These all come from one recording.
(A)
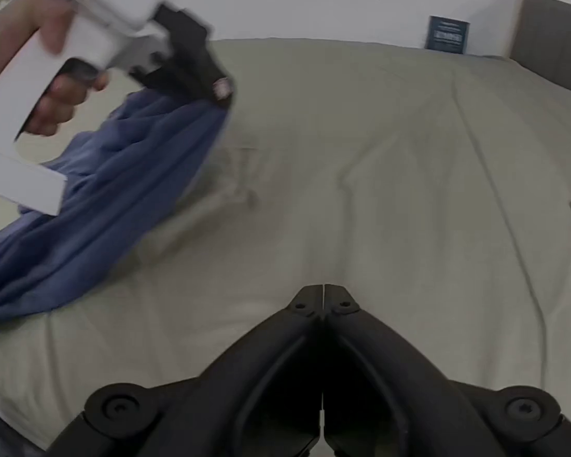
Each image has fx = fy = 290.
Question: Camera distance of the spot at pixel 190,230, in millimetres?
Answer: 311

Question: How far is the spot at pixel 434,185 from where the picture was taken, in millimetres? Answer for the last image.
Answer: 342

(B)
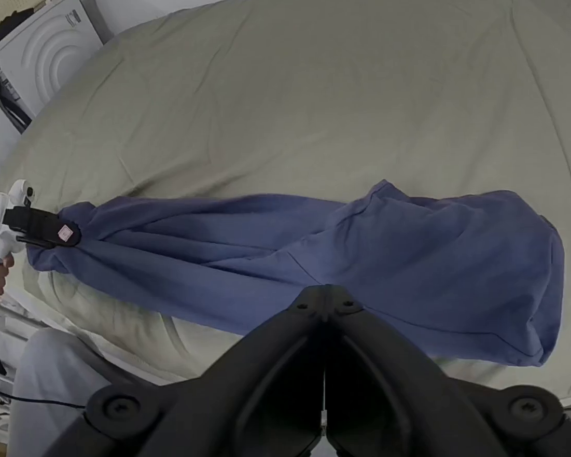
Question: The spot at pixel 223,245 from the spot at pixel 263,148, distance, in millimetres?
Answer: 151

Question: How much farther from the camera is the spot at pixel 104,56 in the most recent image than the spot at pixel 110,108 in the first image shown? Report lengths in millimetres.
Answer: 387

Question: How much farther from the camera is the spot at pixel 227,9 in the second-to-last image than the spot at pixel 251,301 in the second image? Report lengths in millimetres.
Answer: 629

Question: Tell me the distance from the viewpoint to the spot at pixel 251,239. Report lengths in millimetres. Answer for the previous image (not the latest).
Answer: 304

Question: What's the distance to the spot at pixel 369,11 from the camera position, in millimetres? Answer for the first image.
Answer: 842

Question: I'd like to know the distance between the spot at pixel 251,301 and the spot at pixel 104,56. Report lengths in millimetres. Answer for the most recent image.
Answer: 1175

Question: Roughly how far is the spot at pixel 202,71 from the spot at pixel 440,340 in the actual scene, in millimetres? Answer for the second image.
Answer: 617

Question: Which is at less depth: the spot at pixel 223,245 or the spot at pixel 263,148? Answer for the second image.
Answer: spot at pixel 223,245

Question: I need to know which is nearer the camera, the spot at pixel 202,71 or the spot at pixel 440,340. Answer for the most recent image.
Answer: spot at pixel 440,340

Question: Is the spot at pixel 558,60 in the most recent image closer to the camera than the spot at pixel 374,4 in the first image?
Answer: yes

